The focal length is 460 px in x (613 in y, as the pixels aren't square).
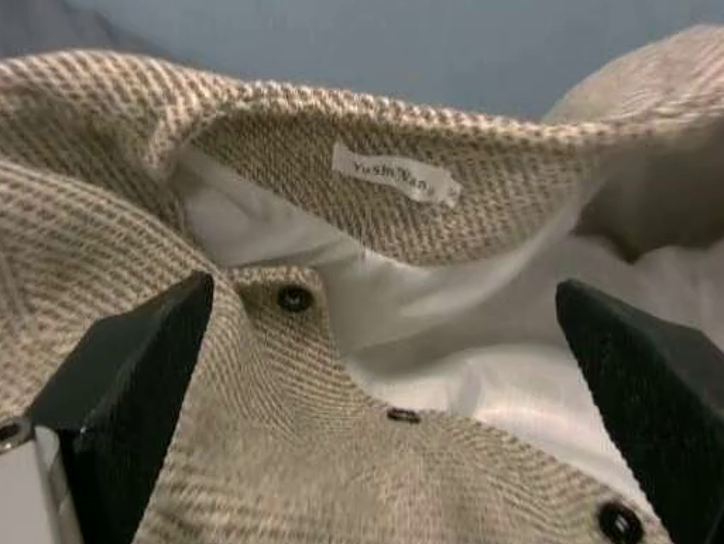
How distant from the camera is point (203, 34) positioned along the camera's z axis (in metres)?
0.540

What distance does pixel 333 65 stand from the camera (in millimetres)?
534

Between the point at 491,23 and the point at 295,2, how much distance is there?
21.0 cm

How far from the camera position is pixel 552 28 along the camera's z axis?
477 millimetres

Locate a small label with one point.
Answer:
(390, 171)

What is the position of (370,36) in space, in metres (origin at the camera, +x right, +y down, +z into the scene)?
(0.009, -0.194, 0.511)

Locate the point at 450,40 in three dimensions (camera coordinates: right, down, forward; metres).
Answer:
(0.094, -0.184, 0.497)

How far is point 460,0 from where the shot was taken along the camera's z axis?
476 millimetres

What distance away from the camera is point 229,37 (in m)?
0.537

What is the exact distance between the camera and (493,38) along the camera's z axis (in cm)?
49.1

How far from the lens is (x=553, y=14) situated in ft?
1.543

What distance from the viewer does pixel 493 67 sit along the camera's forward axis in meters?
0.505
